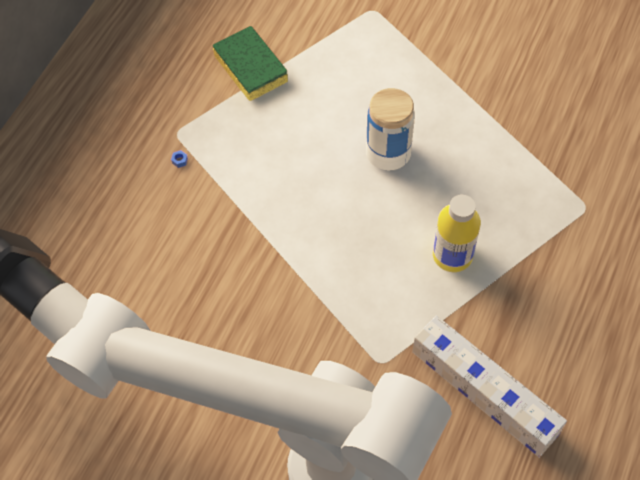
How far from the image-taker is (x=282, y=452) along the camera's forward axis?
47.99 inches

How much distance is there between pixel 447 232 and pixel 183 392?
1.302 feet

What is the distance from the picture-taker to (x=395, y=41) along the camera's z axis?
151.4cm

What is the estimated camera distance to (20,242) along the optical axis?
1121 millimetres

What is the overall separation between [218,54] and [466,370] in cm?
57.9

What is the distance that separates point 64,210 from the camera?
1384mm

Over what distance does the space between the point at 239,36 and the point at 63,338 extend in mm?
589

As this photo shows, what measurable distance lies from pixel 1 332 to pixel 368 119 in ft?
1.732

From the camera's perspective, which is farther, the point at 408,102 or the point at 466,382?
the point at 408,102

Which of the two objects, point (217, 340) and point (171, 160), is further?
point (171, 160)

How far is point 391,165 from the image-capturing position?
1.389m

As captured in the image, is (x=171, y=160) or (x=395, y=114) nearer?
(x=395, y=114)

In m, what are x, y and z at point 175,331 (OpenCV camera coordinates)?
(-0.178, 0.113, 1.296)

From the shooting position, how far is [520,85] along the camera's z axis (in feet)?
4.834

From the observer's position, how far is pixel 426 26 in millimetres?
1528

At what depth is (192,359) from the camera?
1031 millimetres

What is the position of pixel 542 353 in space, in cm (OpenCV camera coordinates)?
(26.9, 13.7, 127.5)
